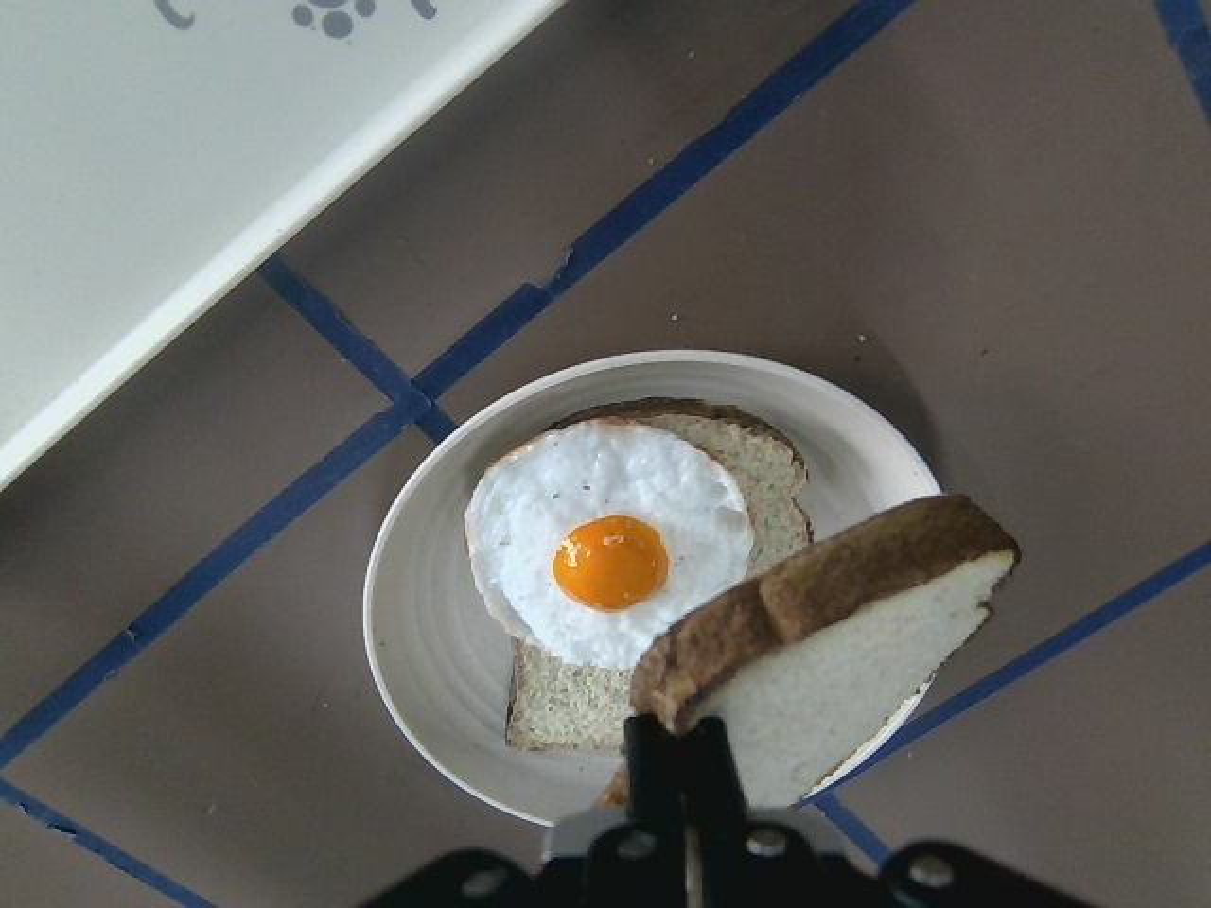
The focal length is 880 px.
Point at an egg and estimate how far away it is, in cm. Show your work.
Location: (606, 551)
Edges: (496, 616), (704, 452)
Apparent size = √((704 - 496)² + (616 - 452)²) = 265 px
Real size ≈ 8.8 cm
Depth = focal length × real size / apparent size = 880 × 8.8 / 265 = 29.2 cm
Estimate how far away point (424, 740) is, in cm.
30.9
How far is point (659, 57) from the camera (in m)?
0.241
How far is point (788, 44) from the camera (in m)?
0.242
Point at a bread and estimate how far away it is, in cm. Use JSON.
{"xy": [833, 655], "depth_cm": 16.9}
